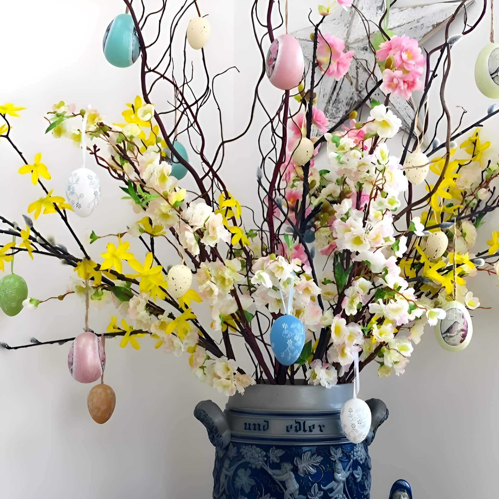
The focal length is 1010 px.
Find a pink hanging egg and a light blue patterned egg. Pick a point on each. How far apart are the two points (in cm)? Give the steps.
Pink hanging egg: pixel (285, 62), depth ~ 122.7 cm
Light blue patterned egg: pixel (121, 41), depth ~ 126.0 cm
Gap in the image plane ~ 20.7 cm
Depth gap = 126.0 - 122.7 = 3.3 cm
Straight-line distance = sqrt(gap in the image plane**2 + depth gap**2) = sqrt(20.7**2 + 3.3**2) = 21.0 cm
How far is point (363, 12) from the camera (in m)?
1.64
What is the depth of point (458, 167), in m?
1.46
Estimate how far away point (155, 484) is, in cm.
163.4
